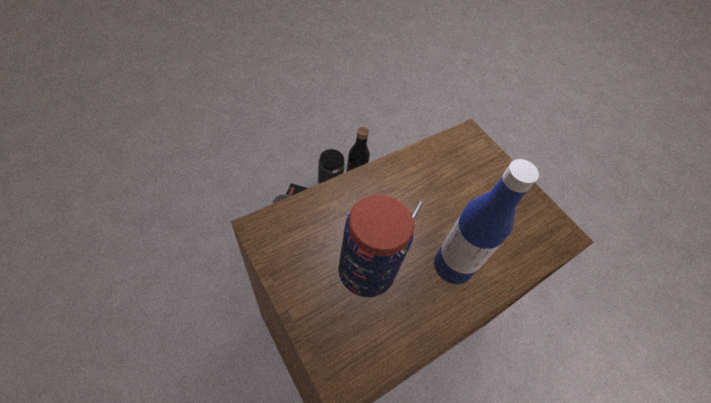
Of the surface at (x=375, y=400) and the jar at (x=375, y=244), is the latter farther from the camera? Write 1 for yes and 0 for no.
0
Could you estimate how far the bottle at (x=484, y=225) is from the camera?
I'd say 45.0 cm.
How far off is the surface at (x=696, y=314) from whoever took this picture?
Approximately 109.9 cm.
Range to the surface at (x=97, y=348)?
Approximately 90.0 cm.
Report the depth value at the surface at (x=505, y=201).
The depth is 42.0 cm.
